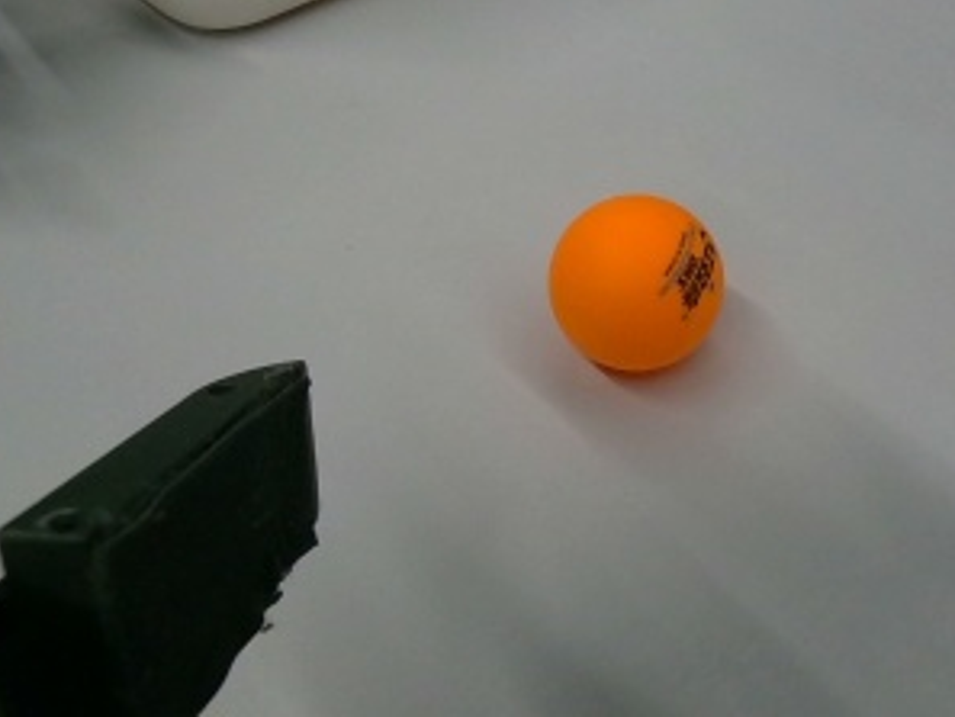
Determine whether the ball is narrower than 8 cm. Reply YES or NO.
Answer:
YES
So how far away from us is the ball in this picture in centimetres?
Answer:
14.1
